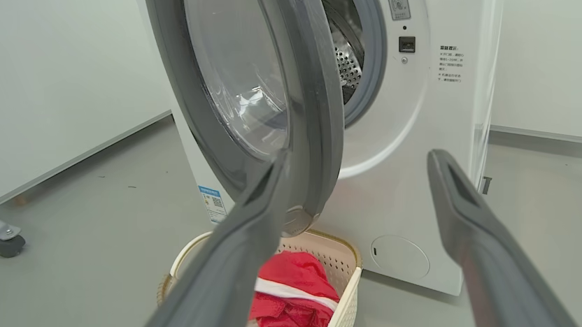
Camera-to-spot at pixel column 60, row 74 range?
Somewhere near 110.7 cm.
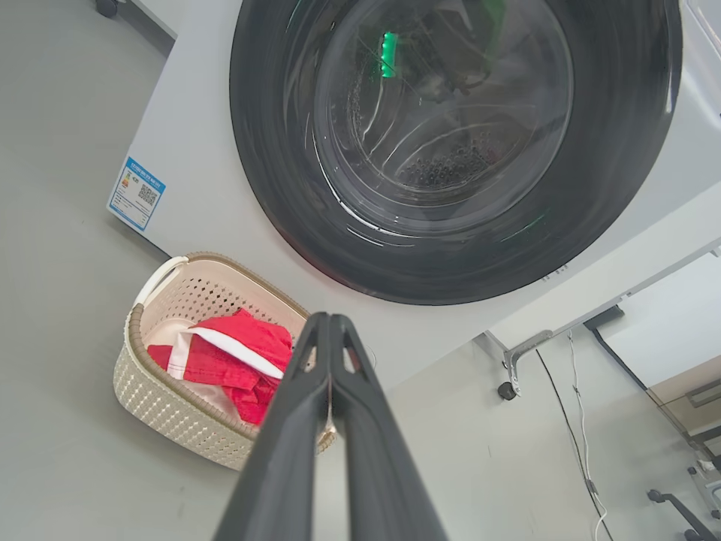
Camera-to-door at column 613, row 149 range?
Somewhere near 39.1 cm.
